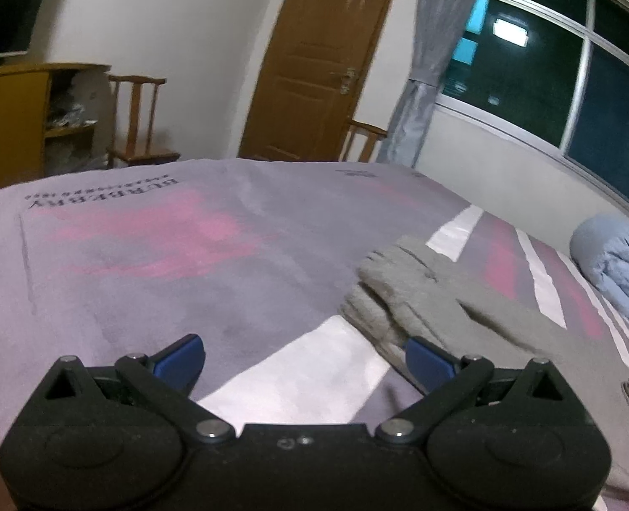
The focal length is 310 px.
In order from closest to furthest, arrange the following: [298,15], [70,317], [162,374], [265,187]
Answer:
[162,374] → [70,317] → [265,187] → [298,15]

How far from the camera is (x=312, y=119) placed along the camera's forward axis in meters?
1.902

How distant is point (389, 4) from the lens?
1441mm

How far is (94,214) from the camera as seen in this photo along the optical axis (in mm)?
224

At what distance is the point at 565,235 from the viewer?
1.318m

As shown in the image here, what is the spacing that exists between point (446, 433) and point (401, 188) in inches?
30.57

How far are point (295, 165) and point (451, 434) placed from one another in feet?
1.943

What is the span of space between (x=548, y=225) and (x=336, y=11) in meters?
1.846

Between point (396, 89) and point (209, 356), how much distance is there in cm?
185.3

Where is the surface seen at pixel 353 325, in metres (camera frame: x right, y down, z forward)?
(0.028, 0.050, 0.218)

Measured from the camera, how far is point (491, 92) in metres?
1.399

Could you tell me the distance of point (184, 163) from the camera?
1.273 ft

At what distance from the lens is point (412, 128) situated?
154.1cm

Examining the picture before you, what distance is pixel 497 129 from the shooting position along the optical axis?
1.424 m

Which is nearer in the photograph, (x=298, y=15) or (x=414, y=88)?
(x=414, y=88)

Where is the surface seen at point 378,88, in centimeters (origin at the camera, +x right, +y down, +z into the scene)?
(38.8, -100.1, 166.1)

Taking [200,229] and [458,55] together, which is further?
[458,55]
